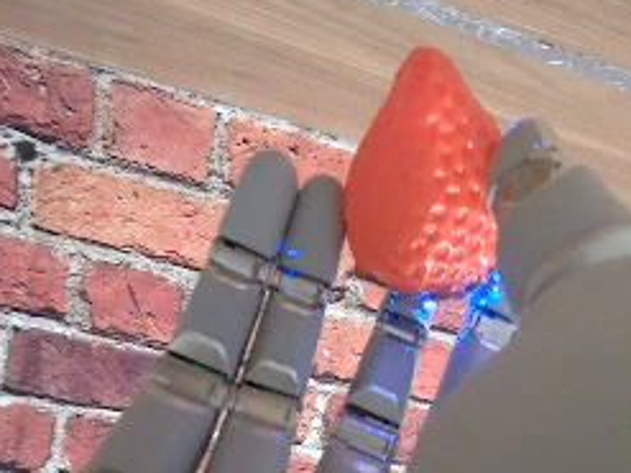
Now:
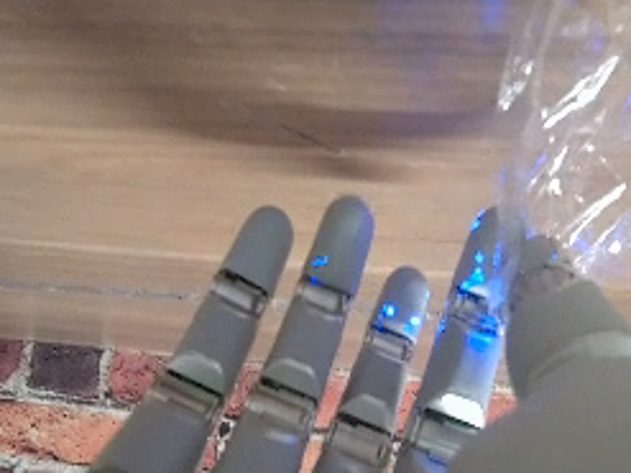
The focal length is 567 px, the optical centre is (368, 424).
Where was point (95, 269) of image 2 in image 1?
out of view
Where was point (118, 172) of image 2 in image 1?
out of view
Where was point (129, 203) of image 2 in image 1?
out of view
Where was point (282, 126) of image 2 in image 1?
out of view
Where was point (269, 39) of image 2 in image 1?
out of view
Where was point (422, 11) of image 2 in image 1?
out of view
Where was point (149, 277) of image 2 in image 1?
out of view
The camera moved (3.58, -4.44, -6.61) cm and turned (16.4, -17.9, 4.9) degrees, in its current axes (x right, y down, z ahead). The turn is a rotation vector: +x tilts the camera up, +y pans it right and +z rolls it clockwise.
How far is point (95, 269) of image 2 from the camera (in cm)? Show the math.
In image 1: out of view, so can't triangulate
Depth ~ 32.9 cm
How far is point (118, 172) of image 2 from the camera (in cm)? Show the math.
In image 1: out of view, so can't triangulate
Depth ~ 20.2 cm
